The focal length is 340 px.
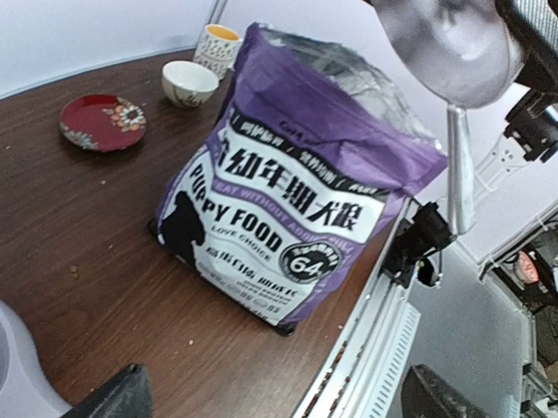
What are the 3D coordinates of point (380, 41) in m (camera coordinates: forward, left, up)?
(0.693, -0.237, 0.390)

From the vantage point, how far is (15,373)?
217mm

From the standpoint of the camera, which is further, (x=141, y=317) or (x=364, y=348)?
(x=364, y=348)

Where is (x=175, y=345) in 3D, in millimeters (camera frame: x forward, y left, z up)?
(362, 123, -161)

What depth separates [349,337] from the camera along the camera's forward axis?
48.1 centimetres

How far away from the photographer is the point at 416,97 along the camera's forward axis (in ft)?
2.340

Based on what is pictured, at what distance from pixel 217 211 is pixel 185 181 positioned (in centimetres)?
6.1

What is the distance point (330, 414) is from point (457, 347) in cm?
34.0

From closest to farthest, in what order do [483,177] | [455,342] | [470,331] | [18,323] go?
[18,323] < [483,177] < [455,342] < [470,331]

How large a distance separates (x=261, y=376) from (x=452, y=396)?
36.1cm

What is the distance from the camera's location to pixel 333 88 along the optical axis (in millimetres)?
220

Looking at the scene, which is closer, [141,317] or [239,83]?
[239,83]

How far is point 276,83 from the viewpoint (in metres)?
0.233

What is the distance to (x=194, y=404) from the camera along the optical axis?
32.6cm

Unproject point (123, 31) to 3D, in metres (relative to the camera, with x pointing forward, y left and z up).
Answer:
(0.635, 0.352, 0.405)

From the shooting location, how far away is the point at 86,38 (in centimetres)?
56.2

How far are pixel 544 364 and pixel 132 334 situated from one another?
3176mm

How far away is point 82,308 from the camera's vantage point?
1.098 ft

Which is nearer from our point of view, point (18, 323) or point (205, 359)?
point (18, 323)

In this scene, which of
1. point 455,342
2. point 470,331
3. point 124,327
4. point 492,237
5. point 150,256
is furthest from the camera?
point 492,237

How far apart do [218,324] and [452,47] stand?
39.3 cm

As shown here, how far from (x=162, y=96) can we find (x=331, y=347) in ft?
1.885

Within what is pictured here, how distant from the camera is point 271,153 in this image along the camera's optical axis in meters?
0.276
